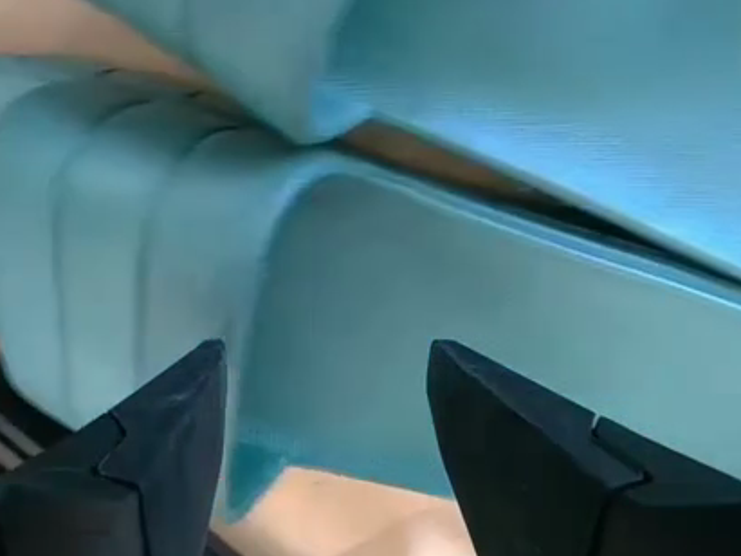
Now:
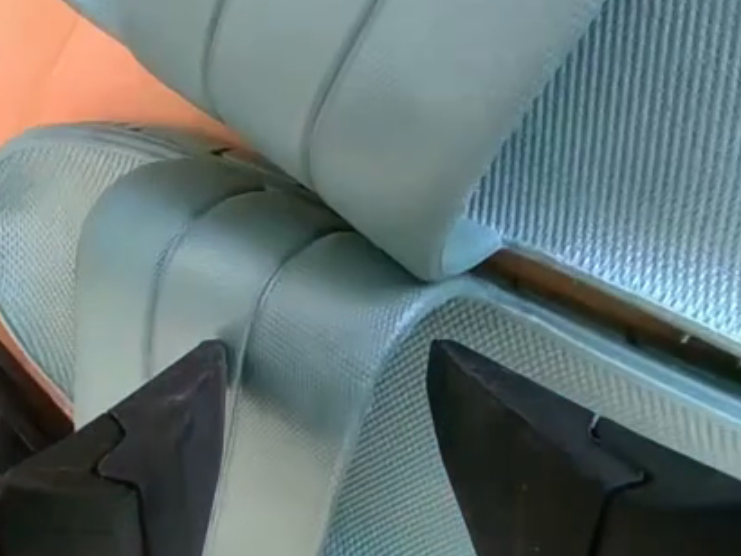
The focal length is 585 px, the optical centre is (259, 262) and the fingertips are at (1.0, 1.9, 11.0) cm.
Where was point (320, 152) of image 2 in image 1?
[197, 22]
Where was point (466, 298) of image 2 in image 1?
[340, 175]
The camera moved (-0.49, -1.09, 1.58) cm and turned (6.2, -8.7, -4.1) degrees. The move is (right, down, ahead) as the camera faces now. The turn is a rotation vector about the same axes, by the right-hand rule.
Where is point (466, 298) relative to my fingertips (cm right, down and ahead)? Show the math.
In image 1: (340, 175)
Lens distortion: small
Corrected for the turn = (340, 175) rotated by (-6.2, 8.7, 4.1) degrees = (436, 247)
Parallax in y = 247 − 298 = -51 px
Pixels from centre = 247 − 262 = -15 px
Depth = (focal length × move down − pixels from centre × move ahead) ÷ parallax = (585 × (-1.09) − (-15) × 1.58) ÷ (-51) = (-637.65 − (-23.7)) ÷ (-51) = -613.95 ÷ (-51) = 12.0 cm
Right of the camera = (x − centre x) × depth ÷ focal length = (466 − 259) × 12.0 ÷ 585 = 4.2 cm
Down from the camera = (y − centre y) × depth ÷ focal length = (298 − 262) × 12.0 ÷ 585 = 0.7 cm
From the fingertips = (right, down, depth) − fingertips = (4.2, 0.7, 12.0) − (1.0, 1.9, 11.0) = (3.2, -1.2, 1.0) cm
Between the fingers? maybe
